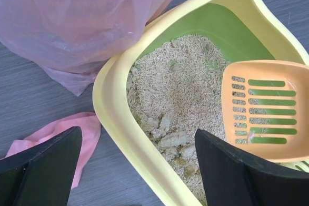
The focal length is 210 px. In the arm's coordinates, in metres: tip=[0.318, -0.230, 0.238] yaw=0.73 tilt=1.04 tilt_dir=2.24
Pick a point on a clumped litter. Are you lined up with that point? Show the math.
Clumped litter: pixel (183, 86)
Going straight down, the gripper lands at: (130, 134)
Gap right in the picture ≈ 0.101 m
Gap up in the picture ≈ 0.091 m
Picture right, in the arm's axes = (cos(yaw), sin(yaw)) = (cos(0.73), sin(0.73)) = (0.745, 0.667)
Picture up, in the arm's axes = (-sin(yaw), cos(yaw)) = (-0.667, 0.745)
Move = gap right × picture right + gap up × picture up = 0.101 × (0.745, 0.667) + 0.091 × (-0.667, 0.745) = (0.015, 0.135) m
New position = tip + move = (0.318, -0.230) + (0.015, 0.135) = (0.333, -0.095) m
Length of the move = √(0.015² + 0.135²) = 0.136 m
Lined up (within 0.02 m)? 0.136 ≥ 0.02, so no
